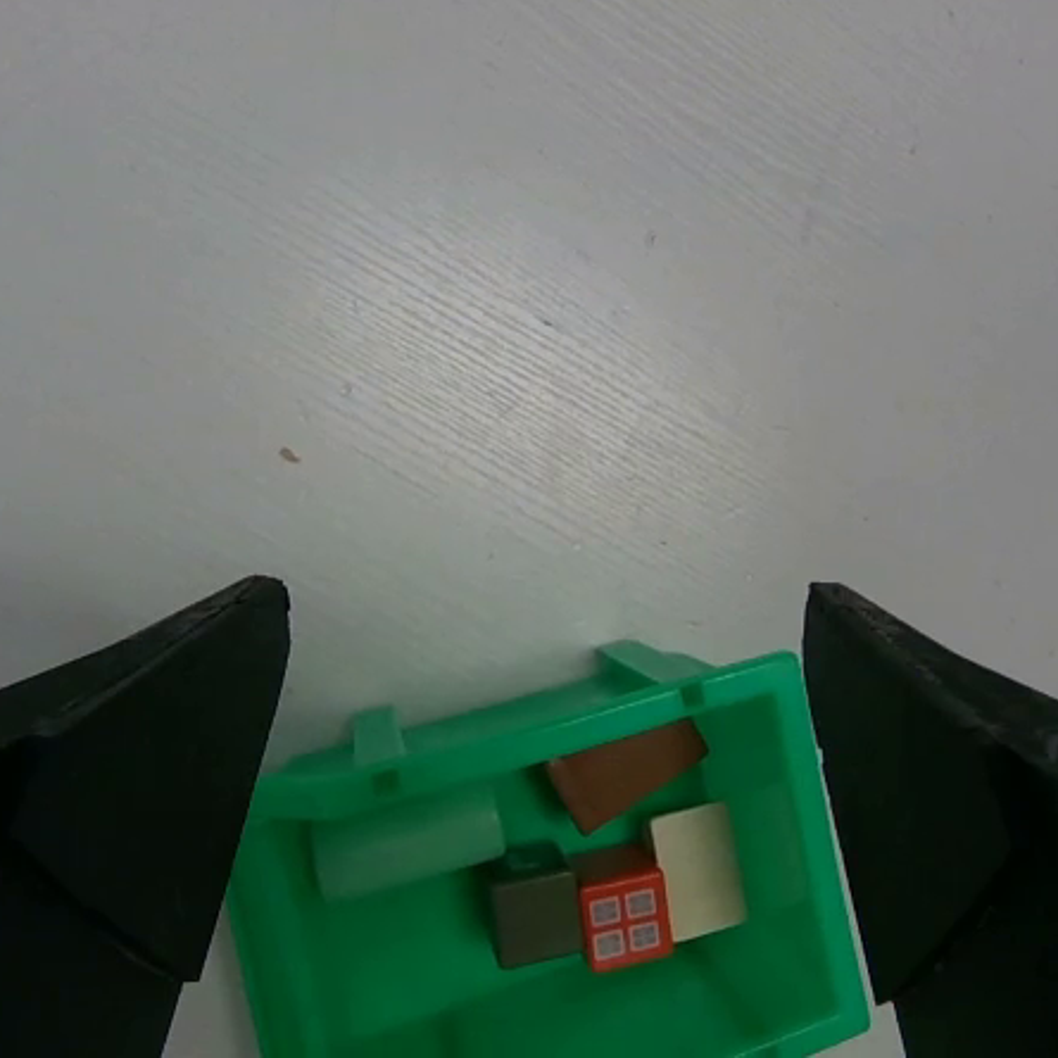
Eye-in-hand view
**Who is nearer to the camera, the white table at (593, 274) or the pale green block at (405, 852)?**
The pale green block

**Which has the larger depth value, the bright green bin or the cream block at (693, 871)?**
The cream block

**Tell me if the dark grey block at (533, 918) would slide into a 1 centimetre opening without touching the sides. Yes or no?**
No

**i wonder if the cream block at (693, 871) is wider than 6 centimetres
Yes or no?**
No

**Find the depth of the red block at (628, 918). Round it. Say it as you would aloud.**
Thirty-one centimetres

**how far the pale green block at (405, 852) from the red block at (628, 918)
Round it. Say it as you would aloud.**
Eight centimetres

